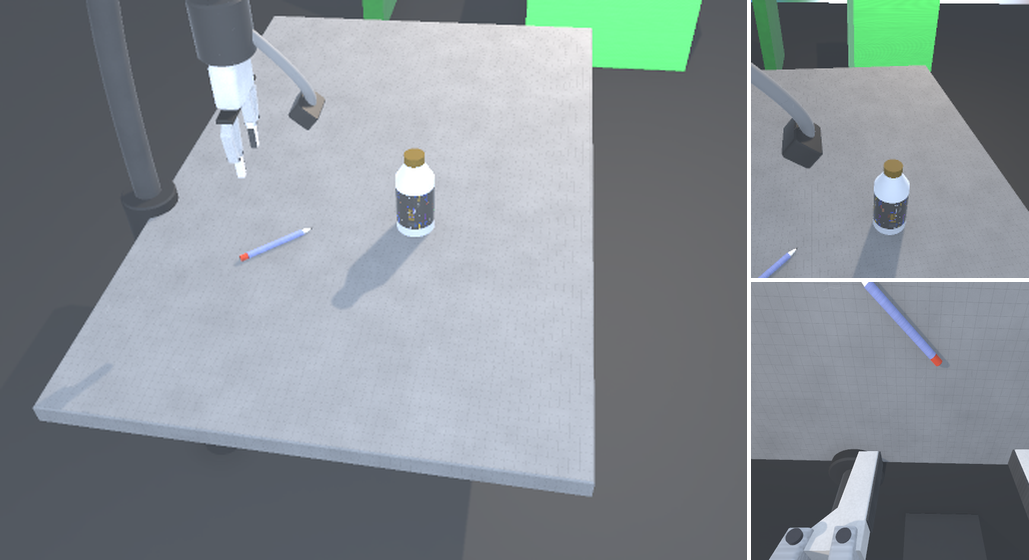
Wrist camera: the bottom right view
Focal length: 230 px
Input: How far left/right must the TCP travel to sit in line with the pen seen at (901, 322)? (in inches)
Output: Left by 1.2 in.
Input: From the tips of the fingers, how far forward along the approach axis is the pen seen at (901, 322)? (in inches)
Output: 6.6 in.
